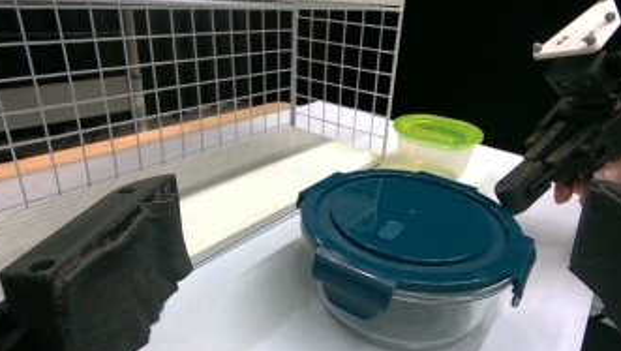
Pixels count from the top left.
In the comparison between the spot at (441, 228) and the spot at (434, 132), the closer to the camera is the spot at (441, 228).
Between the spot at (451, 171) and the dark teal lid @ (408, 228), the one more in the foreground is the dark teal lid @ (408, 228).
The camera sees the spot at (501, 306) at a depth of 29 cm.
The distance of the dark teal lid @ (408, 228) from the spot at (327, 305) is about 8 cm.
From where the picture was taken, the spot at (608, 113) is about 28 cm away.
